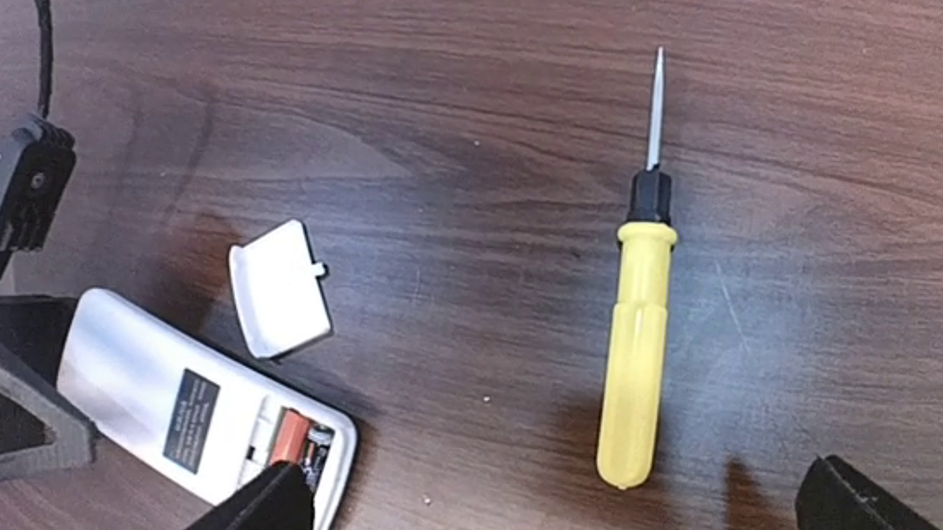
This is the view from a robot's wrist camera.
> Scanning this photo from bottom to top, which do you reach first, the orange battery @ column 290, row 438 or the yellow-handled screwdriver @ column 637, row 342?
The orange battery
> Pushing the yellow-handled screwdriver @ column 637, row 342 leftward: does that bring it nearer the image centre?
Yes
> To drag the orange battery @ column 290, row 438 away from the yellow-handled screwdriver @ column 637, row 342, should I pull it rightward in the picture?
No
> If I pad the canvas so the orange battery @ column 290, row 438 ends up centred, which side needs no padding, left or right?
Right
